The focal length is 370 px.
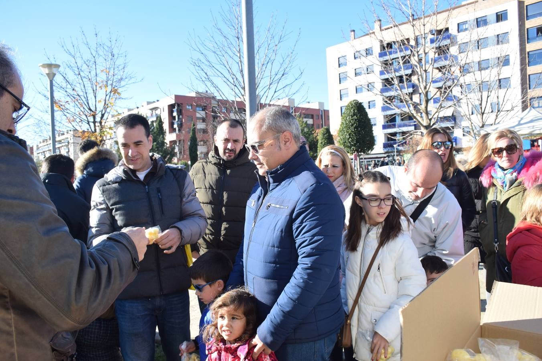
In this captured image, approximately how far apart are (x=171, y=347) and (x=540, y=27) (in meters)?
48.7

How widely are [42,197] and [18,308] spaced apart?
40 cm

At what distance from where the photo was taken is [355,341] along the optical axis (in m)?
2.51

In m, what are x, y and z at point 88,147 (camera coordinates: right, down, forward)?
(-2.64, -0.47, 5.39)

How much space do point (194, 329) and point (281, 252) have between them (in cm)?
306

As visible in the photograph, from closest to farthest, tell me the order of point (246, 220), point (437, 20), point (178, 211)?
point (246, 220) < point (178, 211) < point (437, 20)

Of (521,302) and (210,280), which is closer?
(521,302)

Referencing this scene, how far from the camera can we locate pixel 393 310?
2.30m

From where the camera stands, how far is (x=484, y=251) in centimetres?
416

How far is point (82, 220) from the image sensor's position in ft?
11.5

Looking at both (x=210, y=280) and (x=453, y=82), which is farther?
(x=453, y=82)

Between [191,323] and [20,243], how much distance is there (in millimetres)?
3961

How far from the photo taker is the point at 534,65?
131ft

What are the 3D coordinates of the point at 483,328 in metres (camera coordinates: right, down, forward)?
(0.94, 0.65, 1.65)

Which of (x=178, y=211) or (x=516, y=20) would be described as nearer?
(x=178, y=211)

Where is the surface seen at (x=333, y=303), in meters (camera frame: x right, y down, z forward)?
(0.36, 0.71, 2.16)

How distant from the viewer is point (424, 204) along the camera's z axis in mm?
3065

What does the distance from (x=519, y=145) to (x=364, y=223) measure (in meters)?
2.47

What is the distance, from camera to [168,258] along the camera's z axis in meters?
2.90

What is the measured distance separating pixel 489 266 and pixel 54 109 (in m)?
11.3

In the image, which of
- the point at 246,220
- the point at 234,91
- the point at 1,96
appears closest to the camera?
the point at 1,96

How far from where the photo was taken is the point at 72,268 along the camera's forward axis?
1.25 m

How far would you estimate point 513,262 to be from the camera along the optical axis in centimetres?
219
